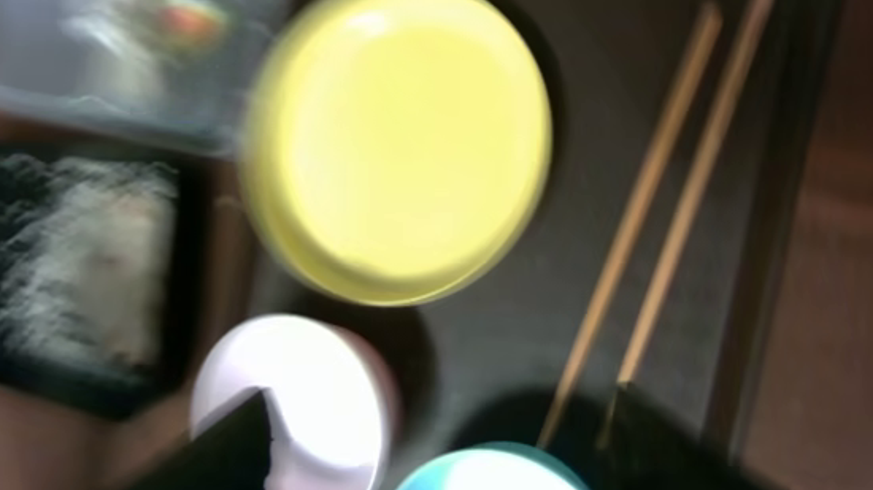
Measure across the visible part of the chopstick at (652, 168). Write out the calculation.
True size ≈ 23.2 cm
Opposite edges: (551, 438), (715, 4)
Apparent size = sqrt((715 - 551)^2 + (438 - 4)^2) = 464 px
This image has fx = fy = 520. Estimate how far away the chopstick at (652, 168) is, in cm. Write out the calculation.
Distance = focal length * true size / apparent size = 520 * 23.2 / 464 = 26.0 cm
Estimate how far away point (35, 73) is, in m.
0.411
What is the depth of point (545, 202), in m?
0.275
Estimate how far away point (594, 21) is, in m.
0.269
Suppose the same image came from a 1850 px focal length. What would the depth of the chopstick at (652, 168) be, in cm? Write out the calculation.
Distance = focal length * true size / apparent size = 1850 * 23.2 / 464 = 92.5 cm
